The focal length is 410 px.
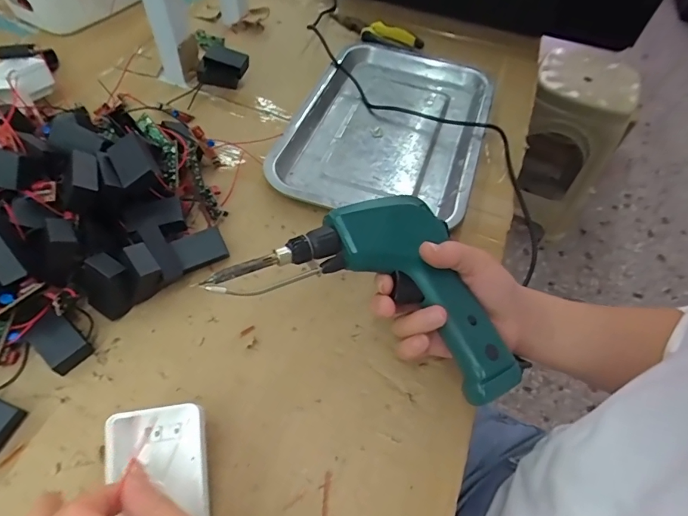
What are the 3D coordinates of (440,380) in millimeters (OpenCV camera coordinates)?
(77, 98, 332)

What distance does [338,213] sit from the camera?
30.1 centimetres

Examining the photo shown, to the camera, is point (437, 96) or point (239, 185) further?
point (437, 96)

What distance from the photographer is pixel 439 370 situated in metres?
0.337

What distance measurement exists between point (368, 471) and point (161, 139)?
0.352m

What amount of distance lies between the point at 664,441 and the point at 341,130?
1.349 feet

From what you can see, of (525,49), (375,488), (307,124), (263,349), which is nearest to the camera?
(375,488)

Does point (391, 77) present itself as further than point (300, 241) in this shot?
Yes

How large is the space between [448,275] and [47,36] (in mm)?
644

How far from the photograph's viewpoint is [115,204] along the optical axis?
36.2 cm

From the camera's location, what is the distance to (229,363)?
13.00 inches

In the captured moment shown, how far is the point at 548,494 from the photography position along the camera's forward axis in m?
0.267

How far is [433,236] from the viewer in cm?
32.6

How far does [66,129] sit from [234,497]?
342mm

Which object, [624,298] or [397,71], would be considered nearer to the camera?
[397,71]

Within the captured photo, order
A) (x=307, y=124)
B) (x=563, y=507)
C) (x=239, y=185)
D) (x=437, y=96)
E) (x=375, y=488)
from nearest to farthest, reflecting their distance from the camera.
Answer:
(x=563, y=507) → (x=375, y=488) → (x=239, y=185) → (x=307, y=124) → (x=437, y=96)

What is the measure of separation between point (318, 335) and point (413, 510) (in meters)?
0.143

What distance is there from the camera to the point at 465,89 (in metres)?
0.557

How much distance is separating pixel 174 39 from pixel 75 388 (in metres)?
0.393

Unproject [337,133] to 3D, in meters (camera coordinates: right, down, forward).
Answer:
(-0.008, -0.148, 0.493)

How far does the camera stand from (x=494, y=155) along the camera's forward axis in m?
0.498

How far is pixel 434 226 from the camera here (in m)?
0.328

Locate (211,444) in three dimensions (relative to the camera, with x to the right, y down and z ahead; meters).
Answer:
(-0.094, 0.132, 0.294)
